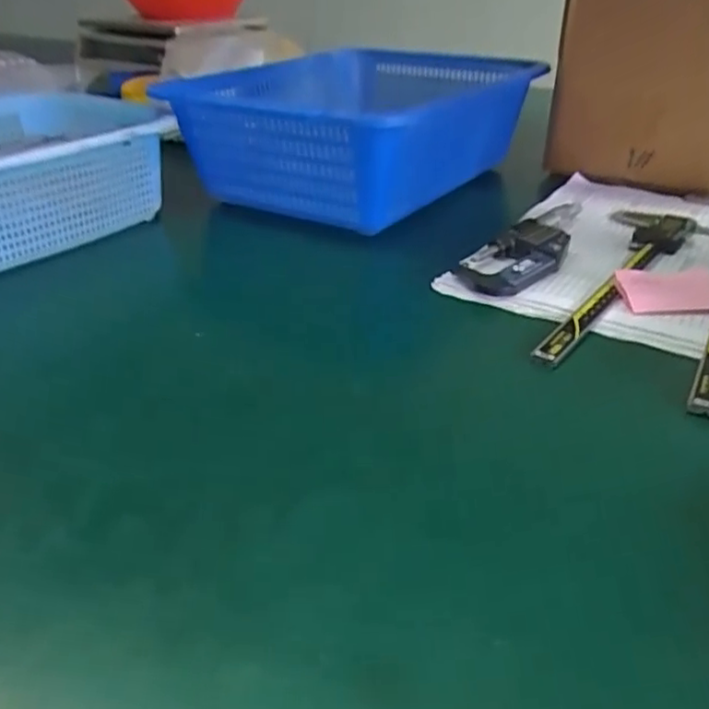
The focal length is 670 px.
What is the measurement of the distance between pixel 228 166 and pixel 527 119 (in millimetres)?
468

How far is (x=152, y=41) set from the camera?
2.746 ft

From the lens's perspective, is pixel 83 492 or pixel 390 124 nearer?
pixel 390 124

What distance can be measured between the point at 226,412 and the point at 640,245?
0.364m

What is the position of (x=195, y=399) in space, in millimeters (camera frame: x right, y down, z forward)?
(-136, 39, 574)

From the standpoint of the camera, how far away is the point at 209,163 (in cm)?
57.4

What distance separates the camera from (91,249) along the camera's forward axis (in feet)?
1.786

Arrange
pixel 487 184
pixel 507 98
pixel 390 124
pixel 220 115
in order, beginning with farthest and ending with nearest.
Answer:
pixel 487 184, pixel 507 98, pixel 220 115, pixel 390 124

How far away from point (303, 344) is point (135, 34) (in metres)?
0.540

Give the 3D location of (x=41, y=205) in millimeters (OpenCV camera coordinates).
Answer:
(-226, -108, 483)

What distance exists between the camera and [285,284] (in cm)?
56.1

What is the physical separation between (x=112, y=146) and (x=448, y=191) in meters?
0.318

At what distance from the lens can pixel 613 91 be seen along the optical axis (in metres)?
0.569

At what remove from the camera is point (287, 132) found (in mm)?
515

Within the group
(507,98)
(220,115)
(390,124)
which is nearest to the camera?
(390,124)

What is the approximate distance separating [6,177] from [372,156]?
0.257m

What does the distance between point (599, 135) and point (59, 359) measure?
516 mm

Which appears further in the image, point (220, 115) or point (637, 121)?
point (637, 121)

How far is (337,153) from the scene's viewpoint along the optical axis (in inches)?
20.18

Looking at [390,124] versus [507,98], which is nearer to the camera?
[390,124]

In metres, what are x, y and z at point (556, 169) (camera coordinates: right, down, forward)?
(0.208, -0.191, 0.691)

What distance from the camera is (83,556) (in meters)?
0.579

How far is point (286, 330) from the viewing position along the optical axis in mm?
559
